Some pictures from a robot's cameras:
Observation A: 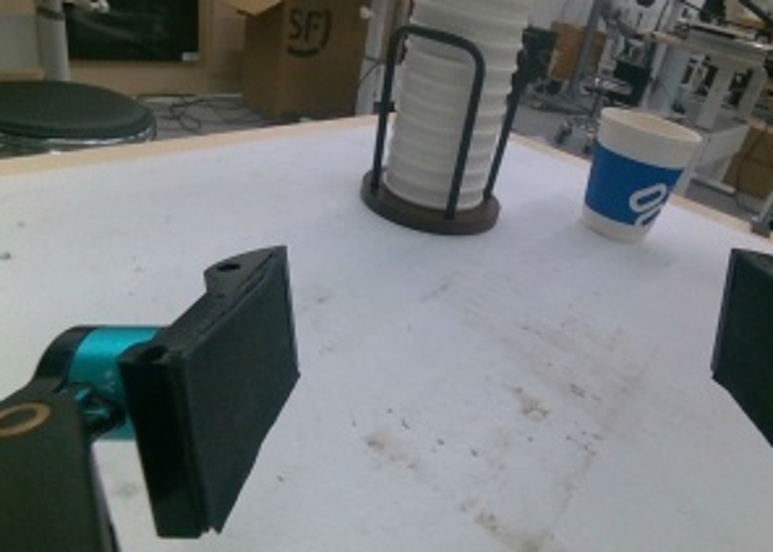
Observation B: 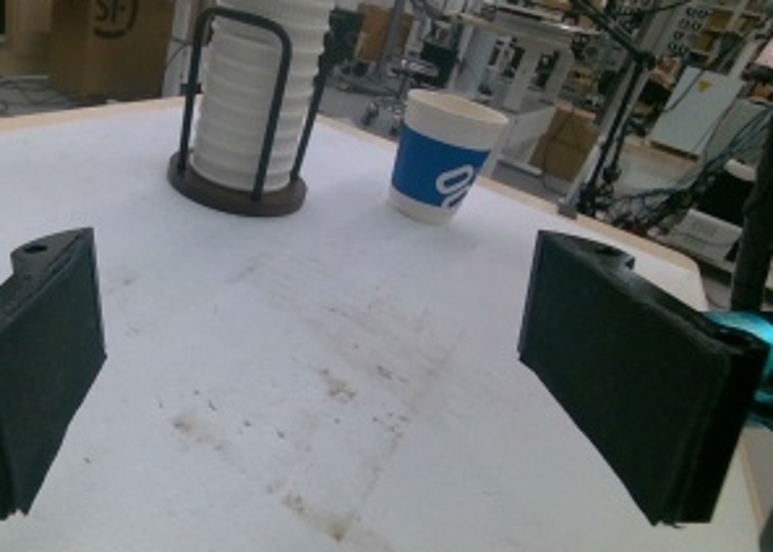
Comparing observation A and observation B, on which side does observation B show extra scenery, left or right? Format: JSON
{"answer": "right"}

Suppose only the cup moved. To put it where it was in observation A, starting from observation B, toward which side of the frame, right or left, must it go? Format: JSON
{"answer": "right"}

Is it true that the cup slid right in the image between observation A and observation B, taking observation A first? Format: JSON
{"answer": "no"}

